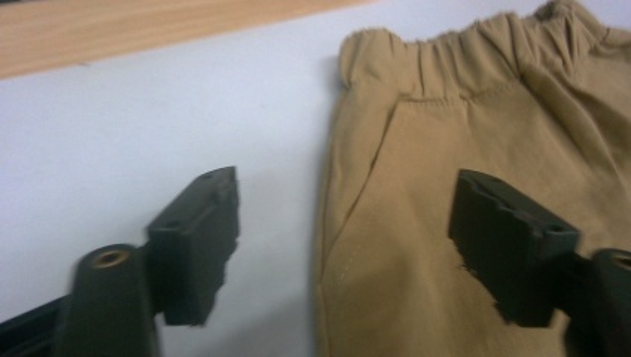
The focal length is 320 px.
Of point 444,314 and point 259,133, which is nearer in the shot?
point 444,314

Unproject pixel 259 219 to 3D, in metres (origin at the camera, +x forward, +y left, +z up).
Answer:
(0.124, 0.021, -0.016)

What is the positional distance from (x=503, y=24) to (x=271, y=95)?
0.398 feet

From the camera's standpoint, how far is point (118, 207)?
0.393 feet

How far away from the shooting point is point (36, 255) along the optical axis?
0.11 meters

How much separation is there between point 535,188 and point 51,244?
17.4 centimetres

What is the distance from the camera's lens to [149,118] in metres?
0.14

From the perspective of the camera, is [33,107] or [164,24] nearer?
[33,107]

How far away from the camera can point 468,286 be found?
0.10 meters

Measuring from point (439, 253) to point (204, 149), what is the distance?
0.10m

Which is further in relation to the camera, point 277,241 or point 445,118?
point 445,118

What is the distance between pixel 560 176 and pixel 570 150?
20mm

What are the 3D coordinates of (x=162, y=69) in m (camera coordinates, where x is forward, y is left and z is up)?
(0.160, 0.076, 0.055)

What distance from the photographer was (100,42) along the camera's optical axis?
173mm

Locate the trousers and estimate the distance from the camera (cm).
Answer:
[462, 134], 13.9 cm

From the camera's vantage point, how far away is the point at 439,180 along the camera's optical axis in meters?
0.12

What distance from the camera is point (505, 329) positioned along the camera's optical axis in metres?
0.09

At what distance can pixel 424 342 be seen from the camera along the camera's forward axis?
9.9 cm
